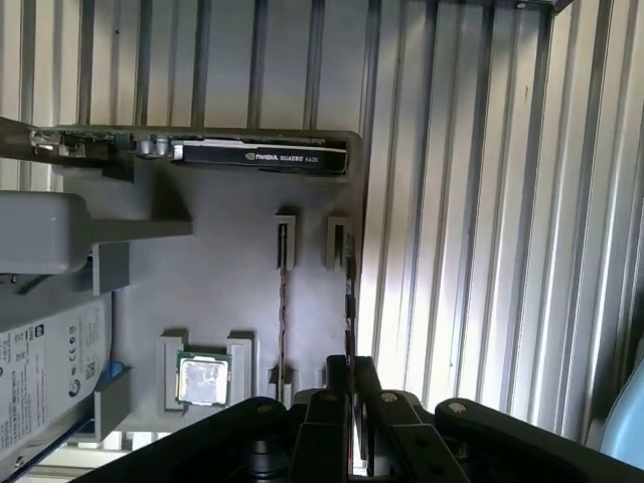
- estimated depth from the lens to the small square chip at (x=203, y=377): 10.6 inches.
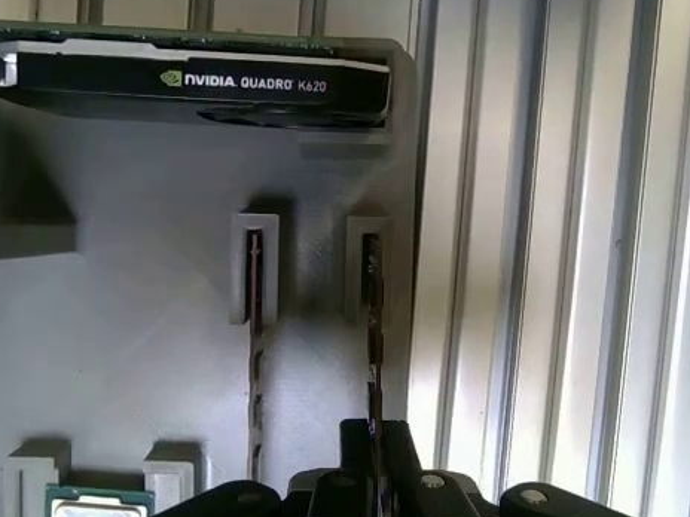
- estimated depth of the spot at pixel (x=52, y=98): 5.5 inches.
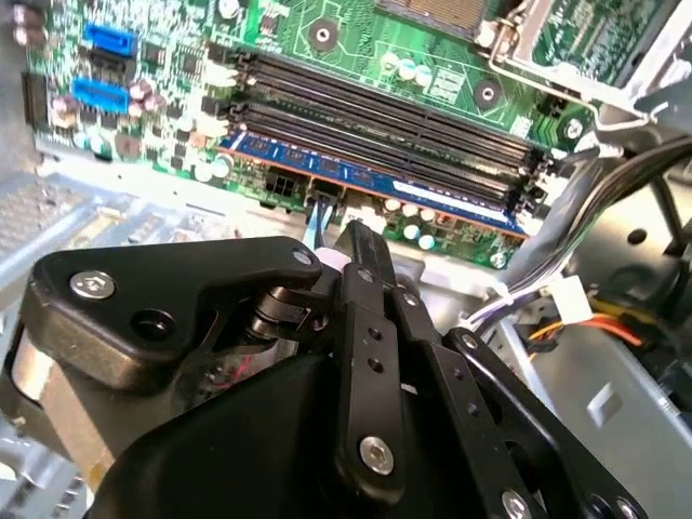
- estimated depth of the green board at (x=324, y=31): 6.9 inches.
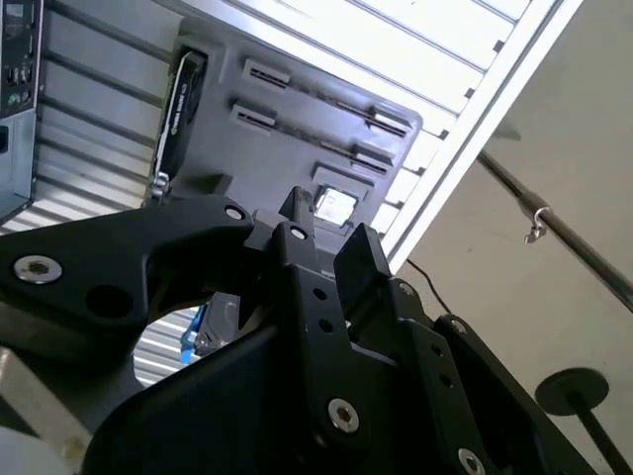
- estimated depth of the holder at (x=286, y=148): 13.9 inches.
